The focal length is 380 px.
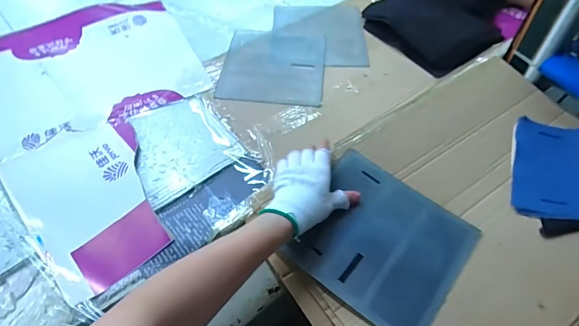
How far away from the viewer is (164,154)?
0.62m

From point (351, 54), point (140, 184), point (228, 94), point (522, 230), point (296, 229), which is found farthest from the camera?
point (351, 54)

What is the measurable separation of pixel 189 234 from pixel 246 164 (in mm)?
143

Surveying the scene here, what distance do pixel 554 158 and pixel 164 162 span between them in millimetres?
598

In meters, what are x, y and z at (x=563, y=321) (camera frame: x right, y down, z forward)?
(0.309, 0.178, 0.429)

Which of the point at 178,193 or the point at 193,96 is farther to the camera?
the point at 193,96

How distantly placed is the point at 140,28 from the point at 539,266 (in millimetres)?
832

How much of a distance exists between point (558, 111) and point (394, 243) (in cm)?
40.8

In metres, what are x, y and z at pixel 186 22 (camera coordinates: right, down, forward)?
(-0.227, -0.311, 0.841)

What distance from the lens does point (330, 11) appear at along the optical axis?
85.8 cm

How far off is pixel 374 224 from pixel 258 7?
0.62 m

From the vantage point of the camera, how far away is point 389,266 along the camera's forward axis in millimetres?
486

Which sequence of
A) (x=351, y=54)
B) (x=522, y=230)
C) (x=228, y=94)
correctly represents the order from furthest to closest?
(x=351, y=54), (x=228, y=94), (x=522, y=230)

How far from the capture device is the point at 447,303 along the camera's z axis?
1.486 feet

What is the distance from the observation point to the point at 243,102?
680mm

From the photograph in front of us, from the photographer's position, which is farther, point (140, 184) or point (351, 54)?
point (351, 54)

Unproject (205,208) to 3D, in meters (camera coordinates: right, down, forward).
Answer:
(-0.125, 0.068, 0.566)

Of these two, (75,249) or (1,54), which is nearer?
(75,249)

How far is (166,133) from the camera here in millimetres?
648

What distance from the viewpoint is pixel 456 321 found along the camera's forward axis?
1.441 feet

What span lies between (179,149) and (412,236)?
389mm

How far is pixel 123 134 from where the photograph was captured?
2.080 ft

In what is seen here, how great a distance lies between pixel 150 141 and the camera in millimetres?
634
